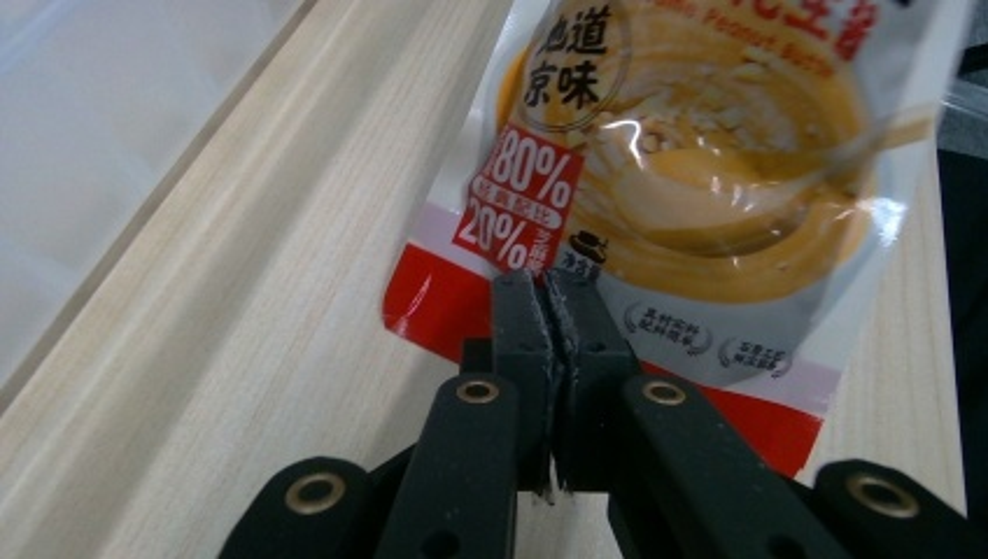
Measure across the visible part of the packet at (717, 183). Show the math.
True size ≈ 8.9 cm
Edges: (474, 100), (891, 243)
Size in pixels = √((891 − 474)² + (243 − 100)²) = 441 px
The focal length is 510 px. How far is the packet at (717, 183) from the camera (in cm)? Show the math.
Depth = focal length × true size / size in pixels = 510 × 8.9 / 441 = 10.3 cm
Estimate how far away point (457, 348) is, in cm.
11.1
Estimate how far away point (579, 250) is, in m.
0.100
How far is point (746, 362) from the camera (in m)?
0.099
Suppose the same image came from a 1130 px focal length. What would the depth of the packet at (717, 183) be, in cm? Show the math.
Depth = focal length × true size / size in pixels = 1130 × 8.9 / 441 = 22.8 cm
